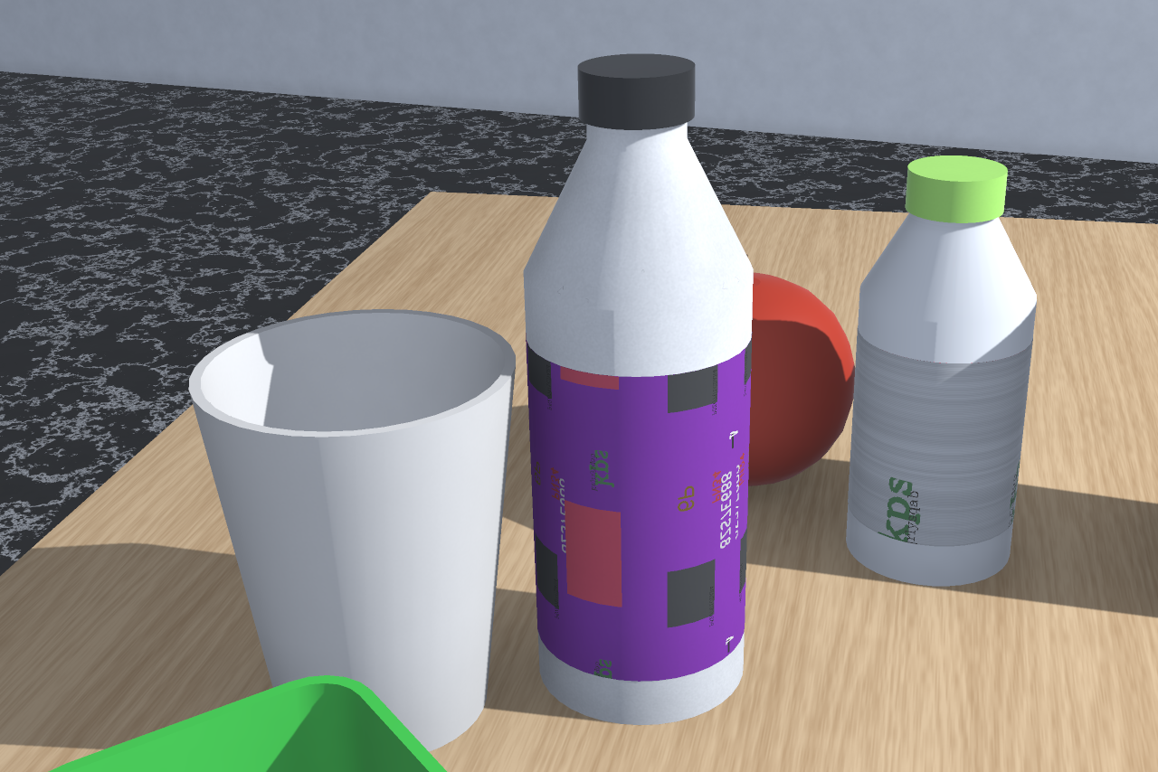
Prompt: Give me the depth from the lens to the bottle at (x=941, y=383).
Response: 18.2 inches

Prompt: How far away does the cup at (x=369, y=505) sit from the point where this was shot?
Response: 14.5 inches

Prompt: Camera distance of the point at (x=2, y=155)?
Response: 152.4 inches

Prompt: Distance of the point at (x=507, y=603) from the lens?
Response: 19.2 inches

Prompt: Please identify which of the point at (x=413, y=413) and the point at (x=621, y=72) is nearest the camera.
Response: the point at (x=621, y=72)

